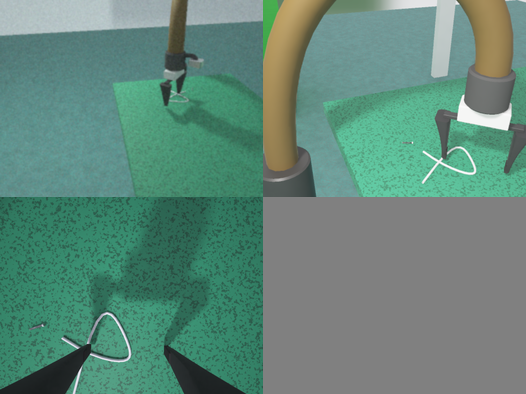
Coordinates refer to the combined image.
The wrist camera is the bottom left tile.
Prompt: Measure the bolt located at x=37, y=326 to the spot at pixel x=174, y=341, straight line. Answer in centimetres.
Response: 19.3 centimetres

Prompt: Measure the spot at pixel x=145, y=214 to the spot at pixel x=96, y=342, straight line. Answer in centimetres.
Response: 19.8 centimetres

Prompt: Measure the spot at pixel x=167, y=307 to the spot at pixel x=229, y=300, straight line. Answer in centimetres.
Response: 9.0 centimetres

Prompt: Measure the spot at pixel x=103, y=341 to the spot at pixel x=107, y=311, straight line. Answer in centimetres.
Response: 4.4 centimetres

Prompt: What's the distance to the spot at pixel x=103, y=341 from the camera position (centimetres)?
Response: 14.4 centimetres

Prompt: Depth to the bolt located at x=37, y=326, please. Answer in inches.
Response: 5.5 inches

